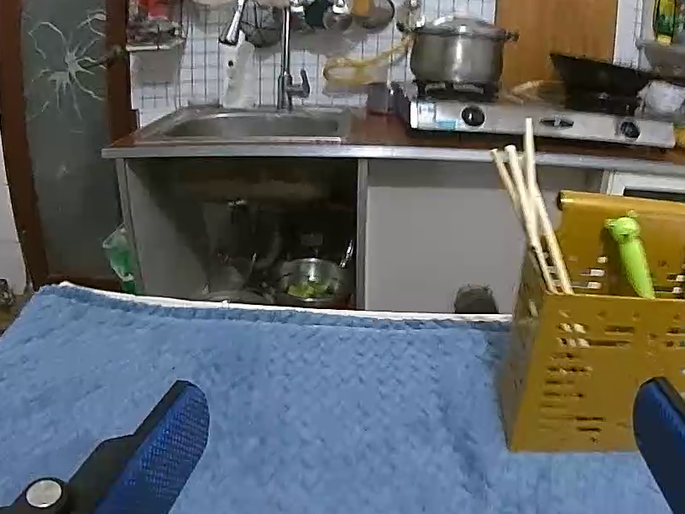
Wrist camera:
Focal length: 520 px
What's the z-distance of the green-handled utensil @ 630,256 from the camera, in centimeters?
34.2 cm.
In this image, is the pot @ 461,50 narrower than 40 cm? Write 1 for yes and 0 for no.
1
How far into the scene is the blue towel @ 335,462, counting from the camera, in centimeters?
31.9 cm.
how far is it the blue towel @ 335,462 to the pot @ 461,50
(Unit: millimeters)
1117 mm.
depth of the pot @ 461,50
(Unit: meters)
1.234 m.
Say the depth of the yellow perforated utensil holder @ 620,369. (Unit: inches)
12.2 in.
